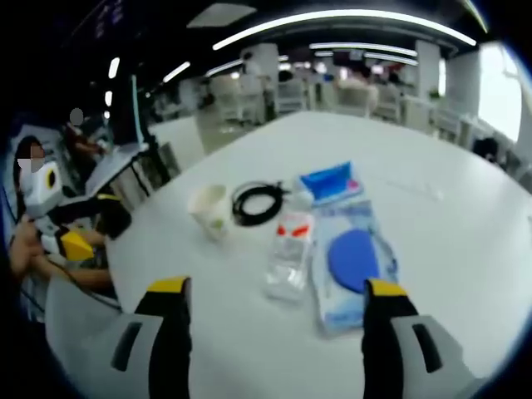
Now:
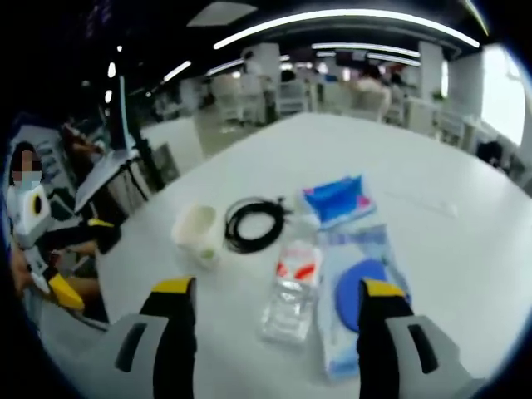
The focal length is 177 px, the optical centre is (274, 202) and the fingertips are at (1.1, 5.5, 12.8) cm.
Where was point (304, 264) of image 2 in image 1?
[300, 225]
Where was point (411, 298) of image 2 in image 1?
[397, 263]
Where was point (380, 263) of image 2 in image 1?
[366, 233]
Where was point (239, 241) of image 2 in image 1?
[244, 216]
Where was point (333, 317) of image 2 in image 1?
[327, 274]
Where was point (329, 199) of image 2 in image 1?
[322, 181]
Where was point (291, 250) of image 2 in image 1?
[289, 215]
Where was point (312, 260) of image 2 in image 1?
[306, 223]
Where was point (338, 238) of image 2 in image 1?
[329, 212]
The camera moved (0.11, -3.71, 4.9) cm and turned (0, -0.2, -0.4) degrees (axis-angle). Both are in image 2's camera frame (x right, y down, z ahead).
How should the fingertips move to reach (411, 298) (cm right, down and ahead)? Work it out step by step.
Match in image 1: (397, 263)
Lens distortion: too large to triangulate
Depth by eye ~ 15.6 cm
Right of the camera ~ 18.2 cm
Down from the camera ~ 12.7 cm
Offset = (right, down, depth) - fingertips = (18.2, 12.7, 15.6) - (1.1, 5.5, 12.8) = (17.1, 7.2, 2.8) cm
Between the fingers? no
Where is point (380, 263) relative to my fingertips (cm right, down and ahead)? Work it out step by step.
Match in image 1: (366, 233)
Lens distortion: too large to triangulate
Depth by eye ~ 20.7 cm
Right of the camera ~ 15.0 cm
Down from the camera ~ 8.6 cm
Offset = (right, down, depth) - fingertips = (15.0, 8.6, 20.7) - (1.1, 5.5, 12.8) = (13.9, 3.1, 7.9) cm
Between the fingers? no
